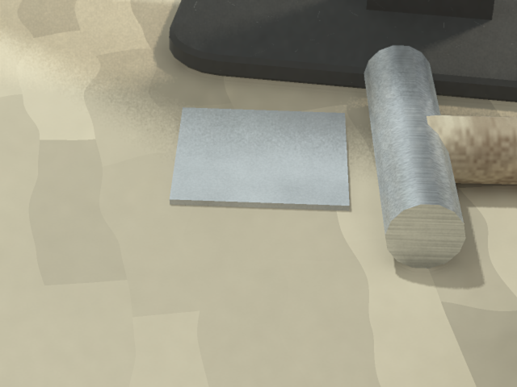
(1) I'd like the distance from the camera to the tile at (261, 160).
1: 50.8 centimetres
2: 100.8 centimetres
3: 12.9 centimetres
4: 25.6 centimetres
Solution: 1
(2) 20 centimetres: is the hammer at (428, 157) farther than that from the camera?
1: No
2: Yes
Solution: 2
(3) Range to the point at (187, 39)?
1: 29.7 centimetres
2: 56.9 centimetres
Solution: 2
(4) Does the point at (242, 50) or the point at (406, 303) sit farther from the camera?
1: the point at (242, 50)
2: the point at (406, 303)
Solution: 1
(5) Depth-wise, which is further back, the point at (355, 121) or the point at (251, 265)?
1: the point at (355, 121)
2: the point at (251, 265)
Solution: 1
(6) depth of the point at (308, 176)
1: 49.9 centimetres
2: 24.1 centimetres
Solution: 1
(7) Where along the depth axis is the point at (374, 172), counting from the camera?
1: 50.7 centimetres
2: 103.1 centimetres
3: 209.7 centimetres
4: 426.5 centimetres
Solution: 1
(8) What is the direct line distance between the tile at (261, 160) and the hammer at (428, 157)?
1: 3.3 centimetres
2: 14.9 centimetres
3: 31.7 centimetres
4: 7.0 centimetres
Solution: 4
